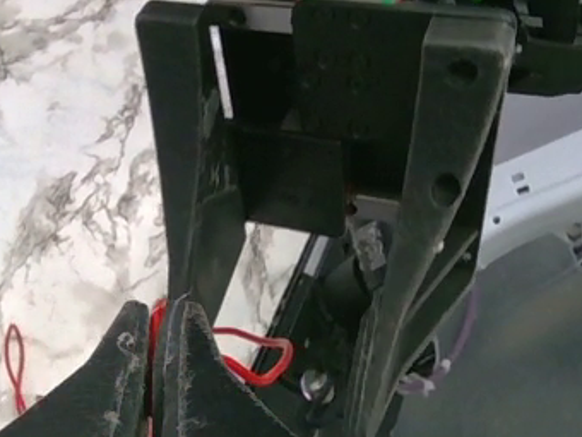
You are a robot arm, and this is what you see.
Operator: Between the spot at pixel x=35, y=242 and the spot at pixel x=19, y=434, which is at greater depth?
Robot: the spot at pixel x=35, y=242
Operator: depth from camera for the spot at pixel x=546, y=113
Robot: 841 mm
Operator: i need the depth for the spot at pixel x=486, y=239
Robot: 539 mm
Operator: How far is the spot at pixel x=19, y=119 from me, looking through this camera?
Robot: 601 mm
